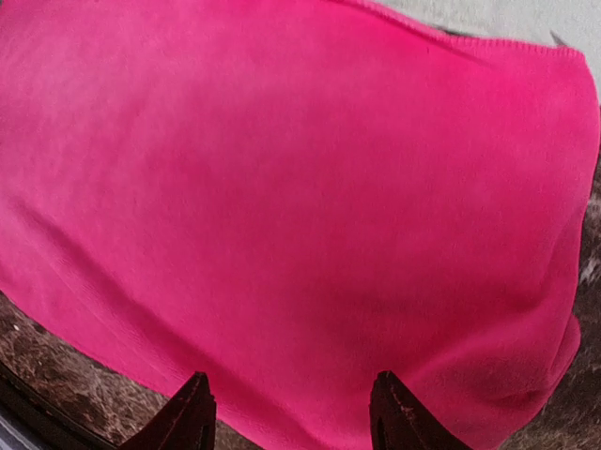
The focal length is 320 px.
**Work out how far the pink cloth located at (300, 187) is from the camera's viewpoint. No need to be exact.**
16 centimeters

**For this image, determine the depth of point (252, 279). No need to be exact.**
15 centimeters

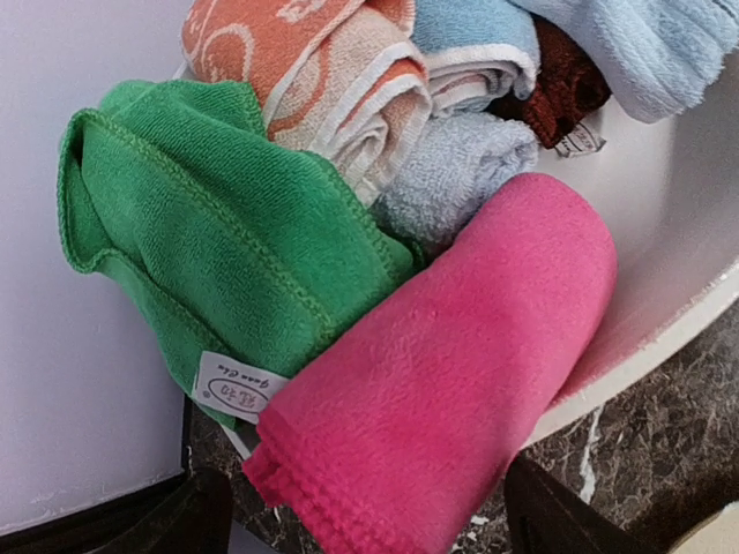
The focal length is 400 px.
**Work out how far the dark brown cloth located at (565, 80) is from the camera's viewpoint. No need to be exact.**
13 centimeters

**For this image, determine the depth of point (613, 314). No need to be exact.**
14 centimeters

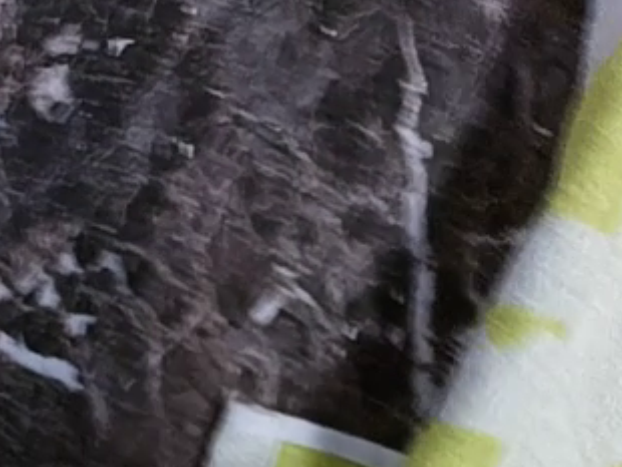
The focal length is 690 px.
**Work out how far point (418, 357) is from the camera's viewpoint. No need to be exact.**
17 centimeters

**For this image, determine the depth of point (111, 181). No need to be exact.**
17 centimeters

